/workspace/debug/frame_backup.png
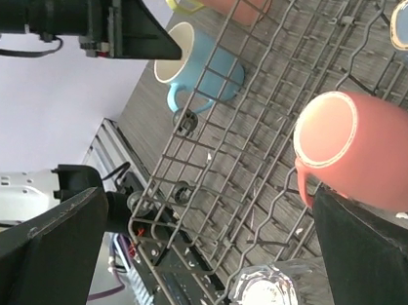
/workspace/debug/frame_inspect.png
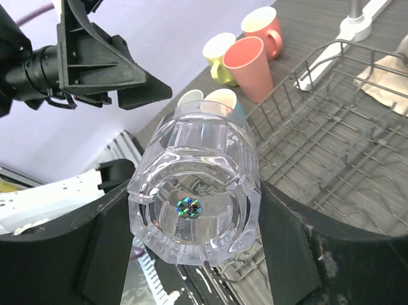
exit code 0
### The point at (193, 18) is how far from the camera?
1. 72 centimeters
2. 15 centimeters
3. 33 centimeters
1

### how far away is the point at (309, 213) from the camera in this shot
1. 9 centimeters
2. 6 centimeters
1

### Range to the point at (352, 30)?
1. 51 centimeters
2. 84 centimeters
1

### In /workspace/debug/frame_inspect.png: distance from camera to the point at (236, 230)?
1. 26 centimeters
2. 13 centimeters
2

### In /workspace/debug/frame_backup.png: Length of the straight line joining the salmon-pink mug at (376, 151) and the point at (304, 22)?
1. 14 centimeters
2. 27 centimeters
2

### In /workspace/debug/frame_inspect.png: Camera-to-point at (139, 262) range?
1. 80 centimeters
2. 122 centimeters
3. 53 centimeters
3

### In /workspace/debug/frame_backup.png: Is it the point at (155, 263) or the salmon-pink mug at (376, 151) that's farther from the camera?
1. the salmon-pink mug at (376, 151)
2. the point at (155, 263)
2

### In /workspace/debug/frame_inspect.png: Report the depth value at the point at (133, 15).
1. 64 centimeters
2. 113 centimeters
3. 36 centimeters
1

